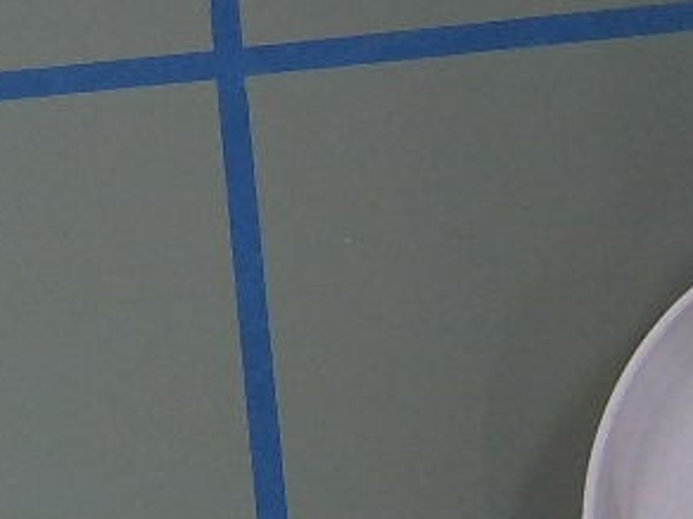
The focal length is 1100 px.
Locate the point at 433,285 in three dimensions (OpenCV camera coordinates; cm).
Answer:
(2.9, 0.9, 37.3)

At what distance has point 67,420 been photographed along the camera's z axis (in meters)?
0.364

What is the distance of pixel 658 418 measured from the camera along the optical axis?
36.4cm

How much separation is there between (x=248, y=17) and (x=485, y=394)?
151mm

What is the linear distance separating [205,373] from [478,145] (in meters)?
0.120

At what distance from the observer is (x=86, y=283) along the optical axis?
0.367 m

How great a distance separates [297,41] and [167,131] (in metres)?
0.054

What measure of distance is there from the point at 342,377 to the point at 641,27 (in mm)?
156

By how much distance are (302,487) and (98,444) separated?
7.0cm

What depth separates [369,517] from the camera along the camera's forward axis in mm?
367

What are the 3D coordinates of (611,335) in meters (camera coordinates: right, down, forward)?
(0.087, 0.025, 0.374)

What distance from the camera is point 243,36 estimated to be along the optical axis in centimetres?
37.5

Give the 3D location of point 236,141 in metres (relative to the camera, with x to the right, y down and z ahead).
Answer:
(-0.038, -0.040, 0.373)

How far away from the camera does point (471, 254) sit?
37.4 centimetres

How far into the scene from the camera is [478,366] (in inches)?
14.63

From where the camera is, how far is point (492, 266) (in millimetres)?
374

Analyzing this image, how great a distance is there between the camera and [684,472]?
36.7 cm
